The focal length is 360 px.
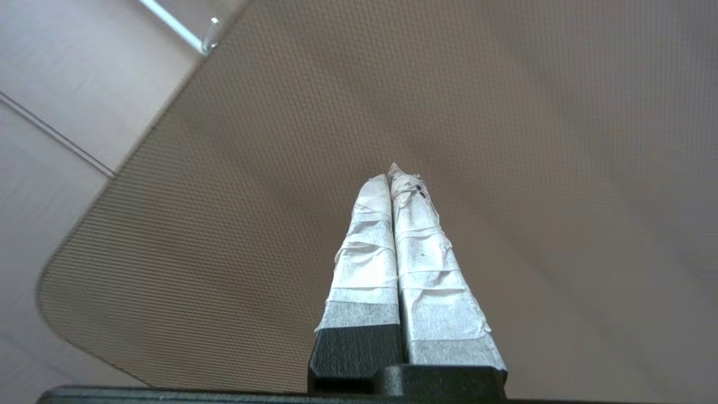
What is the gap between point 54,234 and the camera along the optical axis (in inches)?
37.78

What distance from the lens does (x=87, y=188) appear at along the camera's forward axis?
1041mm

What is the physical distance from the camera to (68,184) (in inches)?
39.99

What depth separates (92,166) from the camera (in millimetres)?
1066

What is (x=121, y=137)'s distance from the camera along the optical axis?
1.133 meters
